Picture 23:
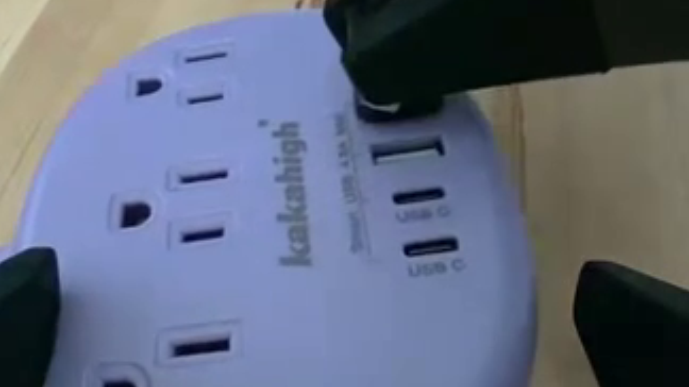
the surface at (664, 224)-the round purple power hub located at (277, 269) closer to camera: the round purple power hub located at (277, 269)
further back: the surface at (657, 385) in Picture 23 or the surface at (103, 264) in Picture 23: the surface at (103, 264) in Picture 23
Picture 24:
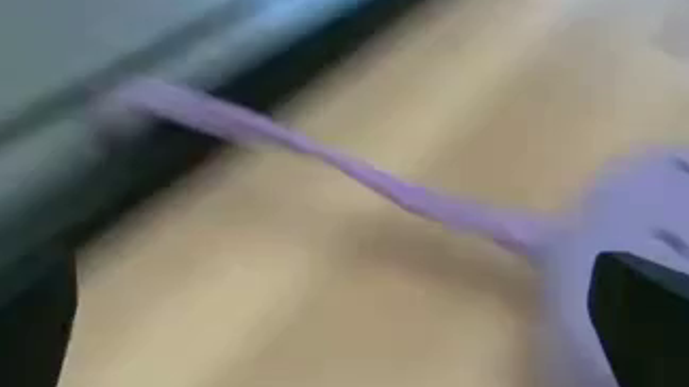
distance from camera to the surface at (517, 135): 11.2 inches
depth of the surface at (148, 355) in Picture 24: 7.2 inches
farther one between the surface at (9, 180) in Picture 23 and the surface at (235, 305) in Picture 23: the surface at (9, 180) in Picture 23
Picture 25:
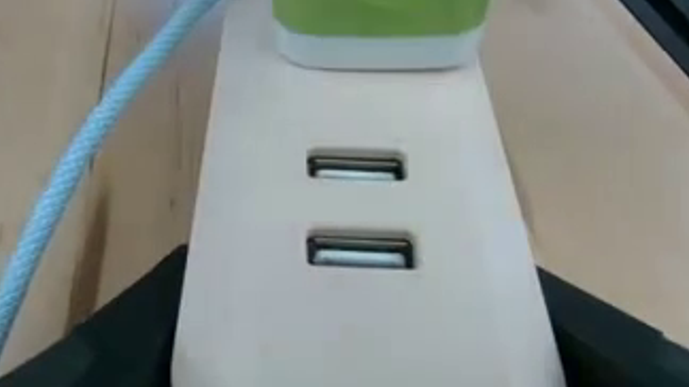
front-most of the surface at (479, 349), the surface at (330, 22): the surface at (479, 349)
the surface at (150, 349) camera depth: 2.9 inches
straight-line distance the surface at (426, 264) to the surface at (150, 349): 1.4 inches
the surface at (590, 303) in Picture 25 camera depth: 3.6 inches
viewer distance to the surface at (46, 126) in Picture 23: 7.2 inches
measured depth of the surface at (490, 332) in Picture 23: 4.2 inches
